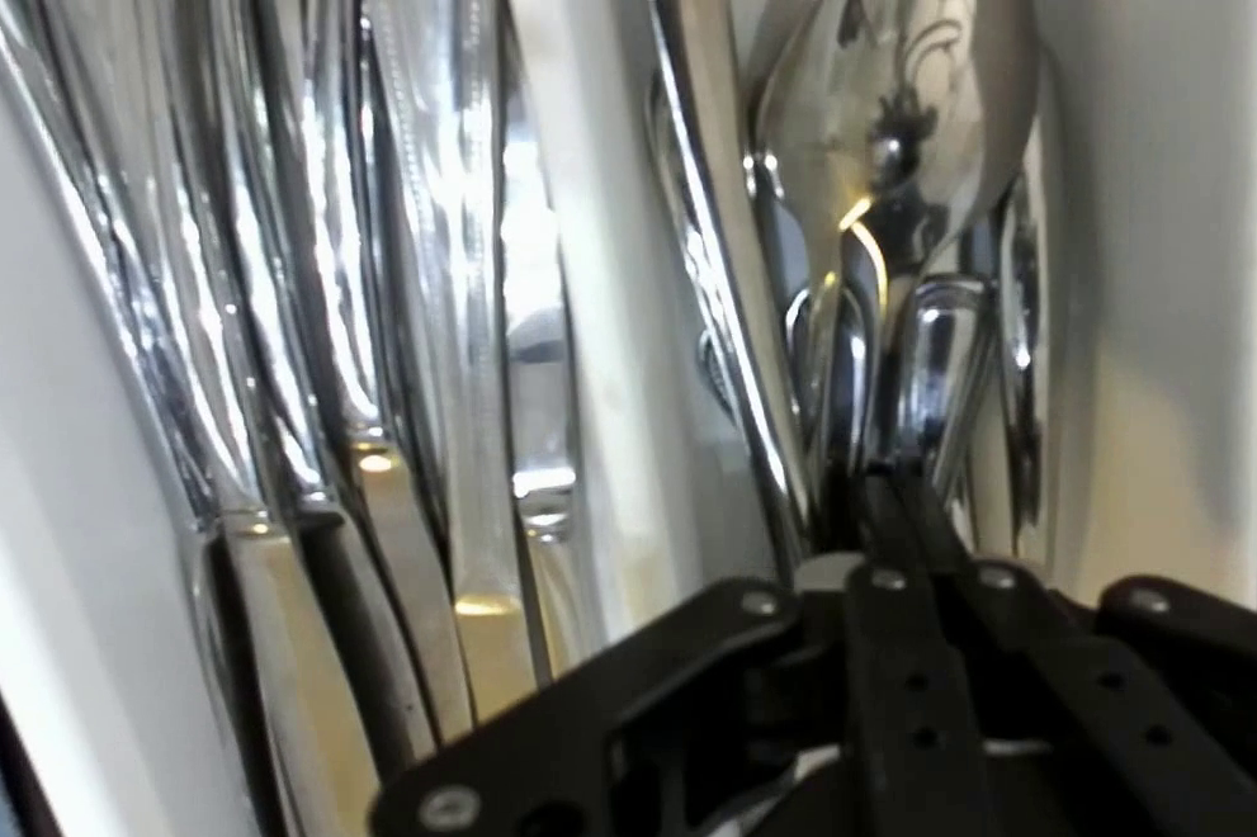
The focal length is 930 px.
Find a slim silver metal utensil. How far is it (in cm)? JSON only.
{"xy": [781, 490], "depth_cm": 17.3}
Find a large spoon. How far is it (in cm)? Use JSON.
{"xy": [901, 93], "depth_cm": 15.6}
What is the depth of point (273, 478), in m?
0.163
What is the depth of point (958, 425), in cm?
17.4
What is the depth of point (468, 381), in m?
0.165
